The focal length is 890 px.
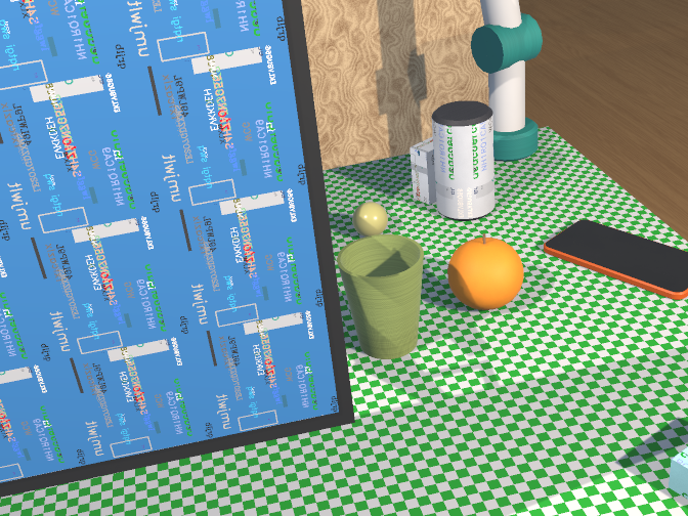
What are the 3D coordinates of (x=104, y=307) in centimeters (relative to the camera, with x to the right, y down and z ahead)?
(-12.7, 2.6, 46.6)

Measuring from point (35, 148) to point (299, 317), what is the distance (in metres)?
0.168

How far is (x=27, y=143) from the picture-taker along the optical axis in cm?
41.5

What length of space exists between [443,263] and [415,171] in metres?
0.157

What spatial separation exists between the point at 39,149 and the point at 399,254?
44.3 centimetres

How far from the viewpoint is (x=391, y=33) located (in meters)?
1.269

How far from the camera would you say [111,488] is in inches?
27.39

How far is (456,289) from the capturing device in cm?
83.7

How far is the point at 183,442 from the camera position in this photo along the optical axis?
0.519m

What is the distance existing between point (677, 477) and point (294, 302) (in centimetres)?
32.4

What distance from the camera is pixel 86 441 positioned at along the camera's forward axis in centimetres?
50.5

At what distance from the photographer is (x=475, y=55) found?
109.9cm

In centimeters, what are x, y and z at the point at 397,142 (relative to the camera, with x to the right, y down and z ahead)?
(8.2, -17.5, 135.3)

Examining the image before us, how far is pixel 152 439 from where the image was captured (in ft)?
1.685

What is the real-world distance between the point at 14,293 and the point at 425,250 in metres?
0.576

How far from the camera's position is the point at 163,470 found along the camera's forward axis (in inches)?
27.88

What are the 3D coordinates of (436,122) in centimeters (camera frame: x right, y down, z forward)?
(10.0, -14.7, 96.5)

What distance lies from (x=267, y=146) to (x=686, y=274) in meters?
0.558
